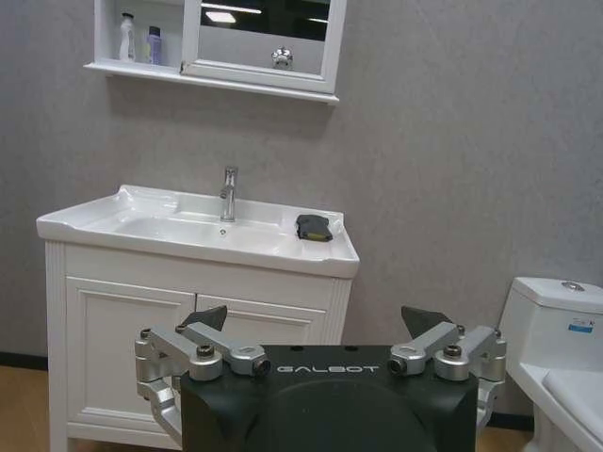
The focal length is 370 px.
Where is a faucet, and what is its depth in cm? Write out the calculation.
Position in the image: (227, 193)
Edge pixels: (226, 221), (229, 166)
Size in the image = √((229 - 226)² + (221 - 166)²) = 55 px
Real size ≈ 18.5 cm
Distance = focal length · real size / size in the image = 370 · 18.5 / 55 = 124.5 cm
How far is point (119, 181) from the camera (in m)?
1.263
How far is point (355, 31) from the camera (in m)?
1.138
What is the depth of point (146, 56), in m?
1.162
